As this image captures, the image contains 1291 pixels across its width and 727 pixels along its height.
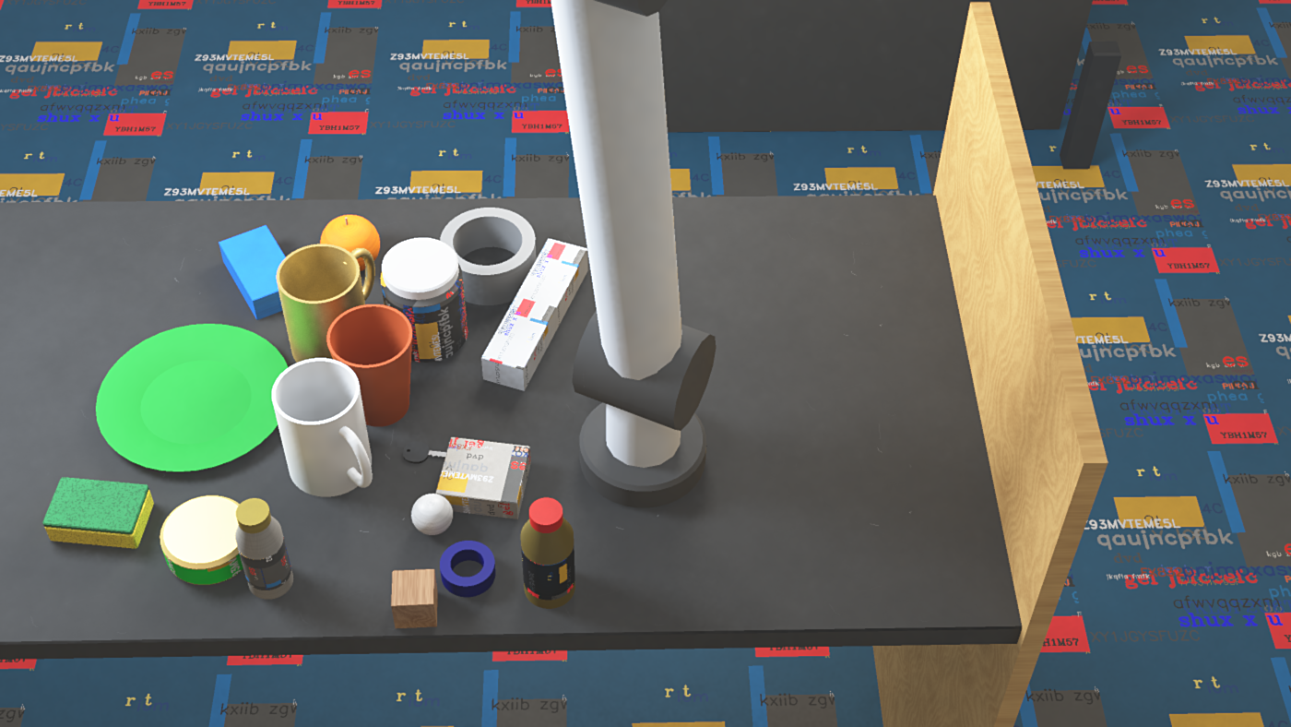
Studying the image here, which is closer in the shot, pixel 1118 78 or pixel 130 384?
pixel 130 384

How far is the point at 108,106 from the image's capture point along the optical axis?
3.233 m

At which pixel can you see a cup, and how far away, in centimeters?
(375, 345), 174.7 centimeters

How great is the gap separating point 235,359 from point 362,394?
0.181 m

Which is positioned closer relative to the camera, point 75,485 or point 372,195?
point 75,485

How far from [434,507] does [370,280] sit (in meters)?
0.309

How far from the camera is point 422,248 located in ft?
5.773

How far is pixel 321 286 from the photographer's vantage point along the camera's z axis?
1.806 metres

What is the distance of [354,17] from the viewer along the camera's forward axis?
3.419 m

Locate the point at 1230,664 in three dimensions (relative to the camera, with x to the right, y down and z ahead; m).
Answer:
(0.846, 0.436, 2.469)

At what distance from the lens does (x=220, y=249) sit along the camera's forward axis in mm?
1880

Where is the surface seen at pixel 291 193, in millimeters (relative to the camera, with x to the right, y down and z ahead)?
(-639, -307, 3085)

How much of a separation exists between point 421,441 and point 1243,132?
82.10 inches

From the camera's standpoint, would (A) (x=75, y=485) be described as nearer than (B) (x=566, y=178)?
Yes

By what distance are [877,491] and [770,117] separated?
5.216ft

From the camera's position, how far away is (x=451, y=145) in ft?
10.418

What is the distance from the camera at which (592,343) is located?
1.579 m

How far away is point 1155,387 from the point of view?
2812 mm
